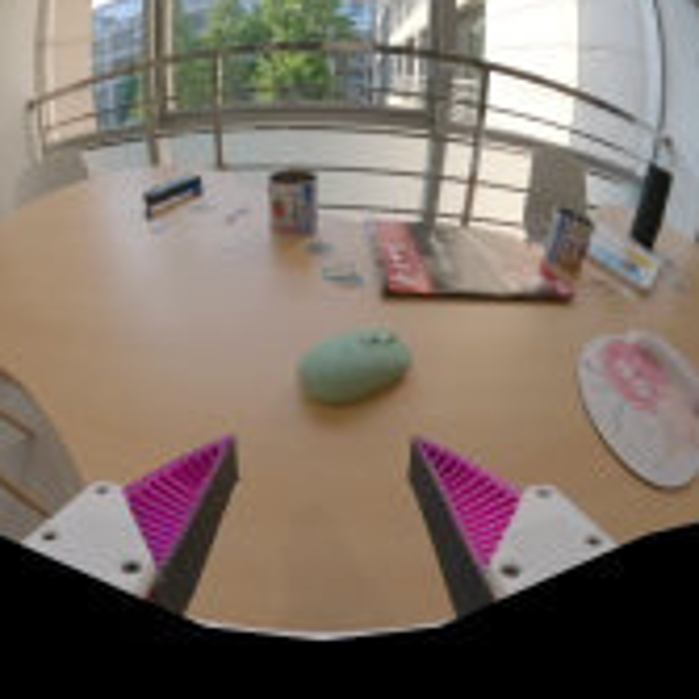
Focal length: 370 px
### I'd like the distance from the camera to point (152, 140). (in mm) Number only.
1542

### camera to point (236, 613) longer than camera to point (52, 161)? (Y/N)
N

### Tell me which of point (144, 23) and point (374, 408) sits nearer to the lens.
point (374, 408)

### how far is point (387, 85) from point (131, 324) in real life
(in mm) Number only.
1700

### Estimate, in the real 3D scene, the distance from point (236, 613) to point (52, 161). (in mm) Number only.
1597

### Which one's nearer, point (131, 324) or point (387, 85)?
point (131, 324)

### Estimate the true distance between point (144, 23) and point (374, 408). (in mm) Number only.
2134

